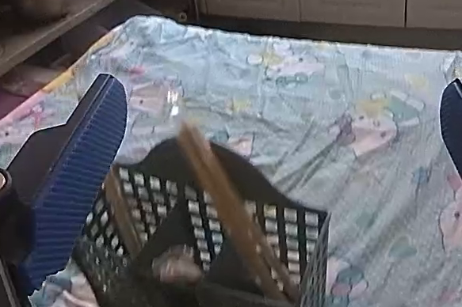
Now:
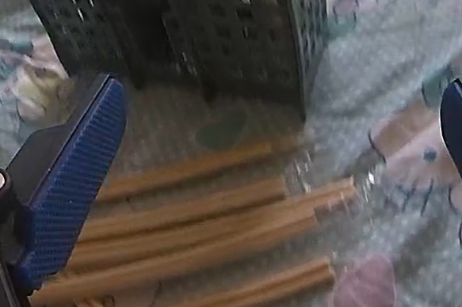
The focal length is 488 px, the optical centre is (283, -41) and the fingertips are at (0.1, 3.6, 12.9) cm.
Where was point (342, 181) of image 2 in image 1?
out of view
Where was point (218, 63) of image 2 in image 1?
out of view
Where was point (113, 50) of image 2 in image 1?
[145, 303]
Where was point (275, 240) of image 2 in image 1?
out of view
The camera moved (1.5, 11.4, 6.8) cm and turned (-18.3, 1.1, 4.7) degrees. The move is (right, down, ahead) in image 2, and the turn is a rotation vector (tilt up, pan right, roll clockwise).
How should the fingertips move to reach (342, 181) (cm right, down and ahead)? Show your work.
In image 1: out of view, so can't triangulate
Estimated depth: about 21.8 cm
Right of the camera: about 2.9 cm
Down from the camera: about 10.8 cm
From the fingertips = (right, down, depth) - fingertips = (2.9, 10.8, 21.8) - (0.1, 3.6, 12.9) = (2.8, 7.2, 8.9) cm
Between the fingers? no
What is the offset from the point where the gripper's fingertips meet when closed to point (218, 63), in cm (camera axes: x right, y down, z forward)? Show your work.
In image 1: out of view, so can't triangulate
Estimated depth: about 25.7 cm
Right of the camera = (x - centre x) * depth / focal length = (218 - 283) * 25.7 / 488 = -3.4 cm
Down from the camera = (y - centre y) * depth / focal length = (63 - (-41)) * 25.7 / 488 = 5.5 cm
From the fingertips = (right, down, depth) - fingertips = (-3.4, 5.5, 25.7) - (0.1, 3.6, 12.9) = (-3.5, 1.9, 12.8) cm
Between the fingers? no
